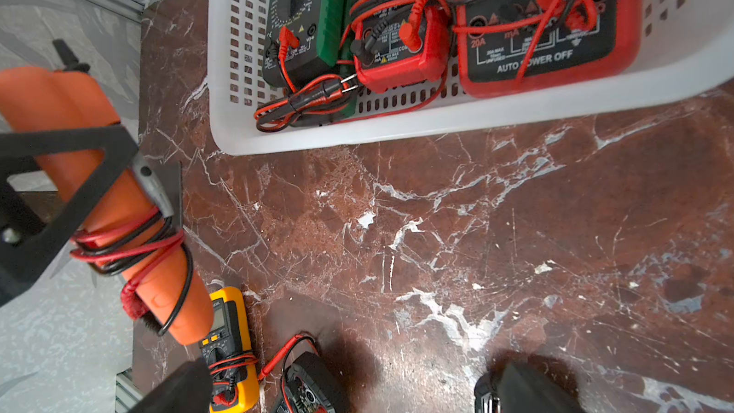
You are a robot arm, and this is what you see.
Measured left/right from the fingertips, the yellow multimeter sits 160 mm left.
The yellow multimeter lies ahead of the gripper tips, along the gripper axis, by 207 mm.
